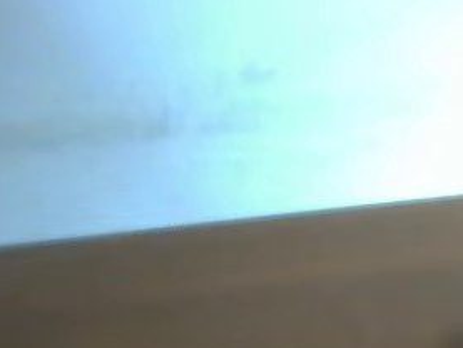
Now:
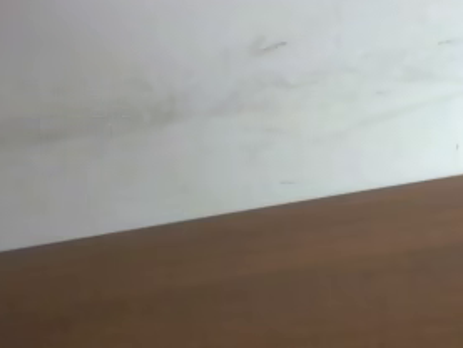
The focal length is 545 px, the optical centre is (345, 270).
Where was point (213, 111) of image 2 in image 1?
[204, 129]
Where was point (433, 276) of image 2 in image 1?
[401, 301]
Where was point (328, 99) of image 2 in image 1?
[313, 125]
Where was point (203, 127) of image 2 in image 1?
[194, 143]
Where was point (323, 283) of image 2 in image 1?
[302, 301]
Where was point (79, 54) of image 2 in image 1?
[79, 69]
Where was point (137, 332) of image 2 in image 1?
[129, 339]
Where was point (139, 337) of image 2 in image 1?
[131, 344]
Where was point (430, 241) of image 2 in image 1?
[400, 266]
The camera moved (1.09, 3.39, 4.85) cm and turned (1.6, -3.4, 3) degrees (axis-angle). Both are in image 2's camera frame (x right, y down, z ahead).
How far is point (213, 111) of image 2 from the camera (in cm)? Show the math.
Match in image 1: (204, 129)
Lens distortion: small
Without the rotation = (204, 129) rotated by (-1.6, 3.4, -3) degrees = (232, 153)
Disparity in y = 153 − 111 = 42 px
Pixels from centre = 153 − 270 = -117 px
Depth = (focal length × move down − pixels from centre × move ahead) ÷ disparity = (545 × 3.39 − (-117) × 4.85) ÷ 42 = (1847.55 − (-567.45)) ÷ 42 = 2415 ÷ 42 = 57.5 cm
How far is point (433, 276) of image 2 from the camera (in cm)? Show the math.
Match in image 1: (401, 301)
Lens distortion: small
Without the rotation = (401, 301) rotated by (-1.6, 3.4, -3) degrees = (436, 313)
Disparity in y = 313 − 276 = 37 px
Pixels from centre = 313 − 270 = 43 px
Depth = (focal length × move down − pixels from centre × move ahead) ÷ disparity = (545 × 3.39 − 43 × 4.85) ÷ 37 = (1847.55 − 208.55) ÷ 37 = 1639 ÷ 37 = 44.3 cm
